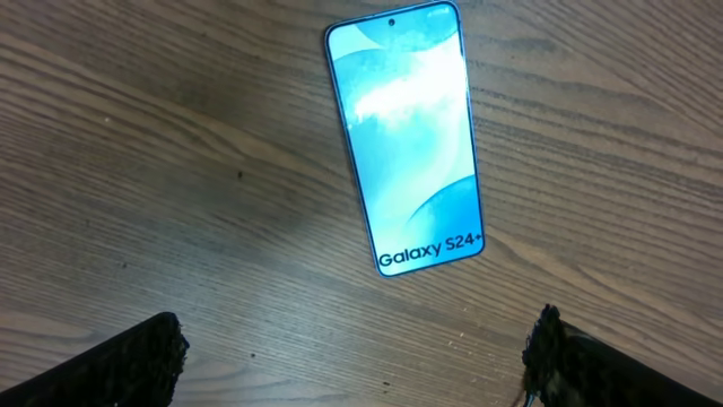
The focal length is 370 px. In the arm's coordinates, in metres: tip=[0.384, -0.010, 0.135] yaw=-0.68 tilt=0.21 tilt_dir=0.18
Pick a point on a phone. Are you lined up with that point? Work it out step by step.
Phone: at (412, 135)
Where the gripper would land: (330, 191)
Gap right in the image ≈ 0.049 m
Gap up in the image ≈ 0.035 m
Image right, in the arm's axes = (cos(yaw), sin(yaw)) = (cos(-0.68), sin(-0.68)) = (0.778, -0.629)
Image up, in the arm's axes = (-sin(yaw), cos(yaw)) = (0.629, 0.778)
Move = gap right × image right + gap up × image up = 0.049 × (0.778, -0.629) + 0.035 × (0.629, 0.778) = (0.060, -0.004) m
Goal = tip + move = (0.384, -0.010) + (0.060, -0.004) = (0.444, -0.014) m
Length of the move = √(0.060² + (-0.004)²) = 0.060 m
Lined up (within 0.02 m)? 0.060 ≥ 0.02, so no
